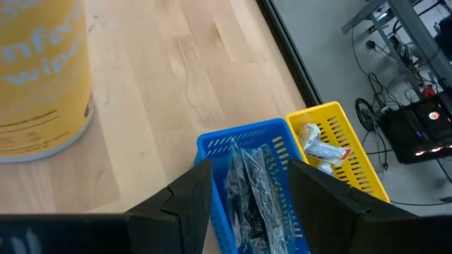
Figure out the distance from the fingertips to the blue bin at (243, 152).

About 11.2cm.

